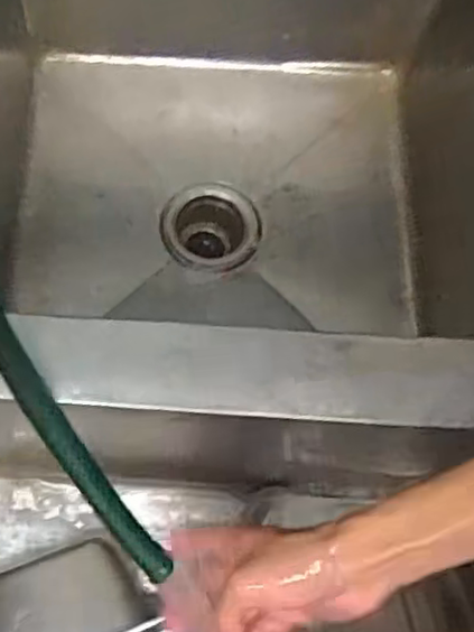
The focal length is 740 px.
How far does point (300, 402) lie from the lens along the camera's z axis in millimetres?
492

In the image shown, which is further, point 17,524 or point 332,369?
point 17,524

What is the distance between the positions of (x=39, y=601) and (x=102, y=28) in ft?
2.103

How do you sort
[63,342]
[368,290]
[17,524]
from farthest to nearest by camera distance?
[368,290], [17,524], [63,342]

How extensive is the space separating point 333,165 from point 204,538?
0.572 metres

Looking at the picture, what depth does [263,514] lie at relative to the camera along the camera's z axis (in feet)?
2.452

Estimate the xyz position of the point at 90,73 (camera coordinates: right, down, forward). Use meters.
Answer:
(-0.183, -0.301, 0.903)

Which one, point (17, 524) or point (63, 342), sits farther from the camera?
point (17, 524)

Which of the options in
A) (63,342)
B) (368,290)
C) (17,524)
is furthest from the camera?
(368,290)

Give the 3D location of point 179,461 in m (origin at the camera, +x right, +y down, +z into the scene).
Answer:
(-0.058, 0.141, 0.728)

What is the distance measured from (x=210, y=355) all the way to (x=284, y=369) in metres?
0.049

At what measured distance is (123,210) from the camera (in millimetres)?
871

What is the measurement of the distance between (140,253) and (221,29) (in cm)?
28.6

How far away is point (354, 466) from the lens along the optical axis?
75.2 centimetres

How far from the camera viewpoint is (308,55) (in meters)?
0.934

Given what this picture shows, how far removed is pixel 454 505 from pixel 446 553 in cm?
3.5

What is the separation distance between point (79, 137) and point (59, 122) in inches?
1.19

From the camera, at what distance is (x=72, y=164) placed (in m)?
0.875

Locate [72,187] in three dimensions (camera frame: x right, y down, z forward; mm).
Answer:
(-196, -152, 857)

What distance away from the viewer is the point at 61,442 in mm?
465

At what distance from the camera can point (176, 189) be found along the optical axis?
898mm

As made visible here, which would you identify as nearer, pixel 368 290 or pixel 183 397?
pixel 183 397

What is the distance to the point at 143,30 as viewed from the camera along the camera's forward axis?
2.902ft
